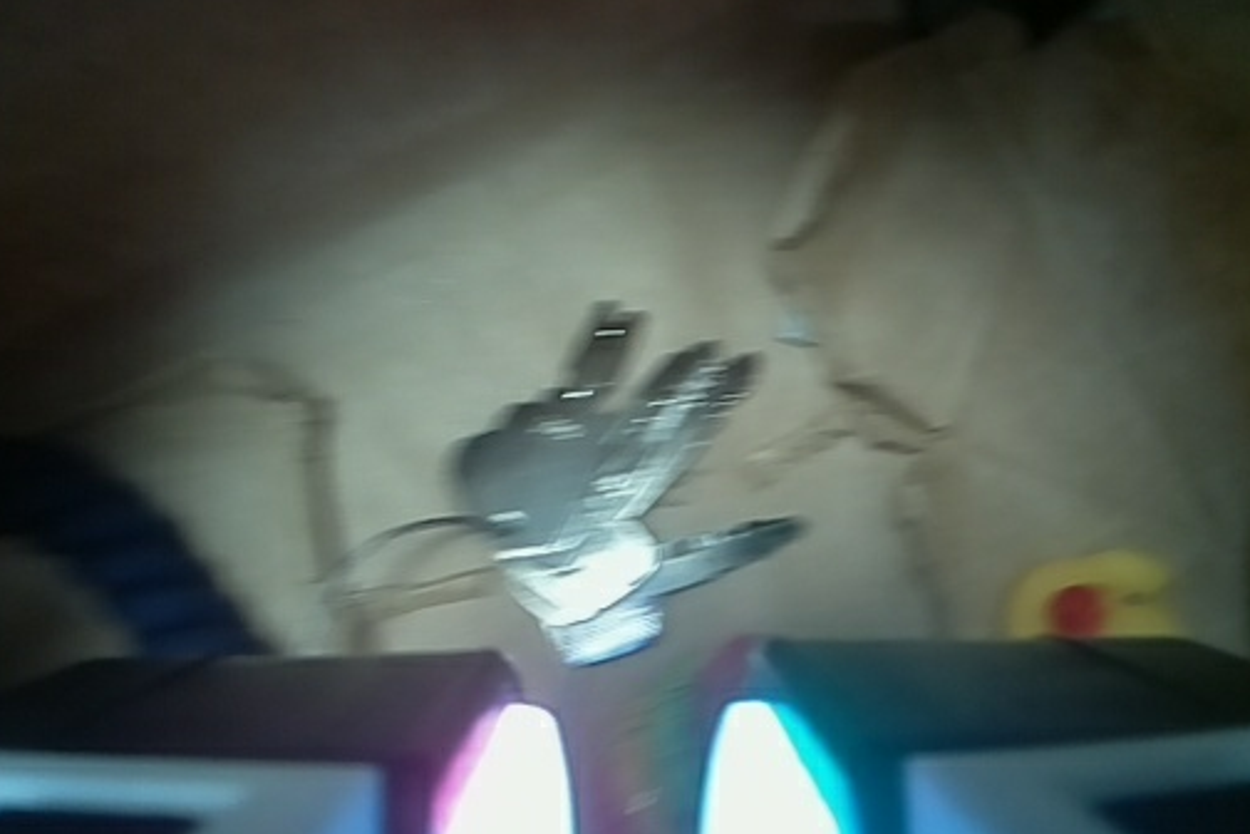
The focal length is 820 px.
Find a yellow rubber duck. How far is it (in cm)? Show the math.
Position in the image: (1104, 594)
Endpoints: (1013, 593), (1161, 593)
Apparent span = 1161 − 1013 = 148 px
Actual span ≈ 2.9 cm
Depth = focal length × actual span / apparent span = 820 × 2.9 / 148 = 16.1 cm
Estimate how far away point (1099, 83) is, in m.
0.147
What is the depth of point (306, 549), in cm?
15.9
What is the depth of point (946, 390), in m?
0.161
